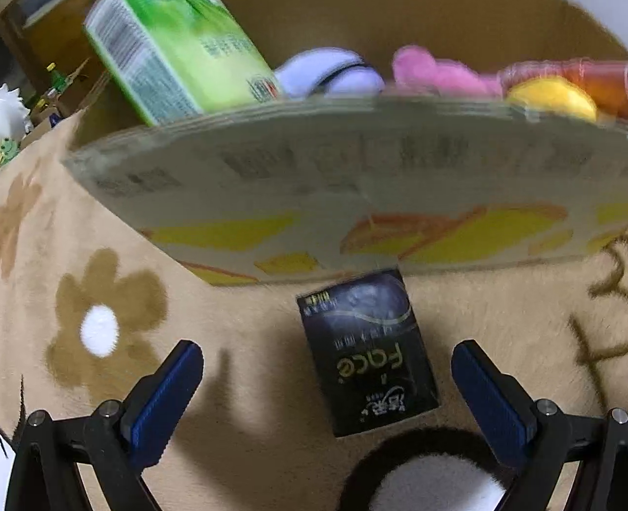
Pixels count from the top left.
depth to pixel 207,436: 4.9 inches.
pixel 150,251 behind pixel 294,239 (depth): 2.7 inches.
camera depth of pixel 284,269: 5.2 inches.
estimated 3D distance, pixel 304,247 to pixel 424,194: 1.9 inches.
3D dist pixel 294,239 to pixel 436,8: 6.5 inches.
sensor-to-pixel 436,8 distance: 4.9 inches.
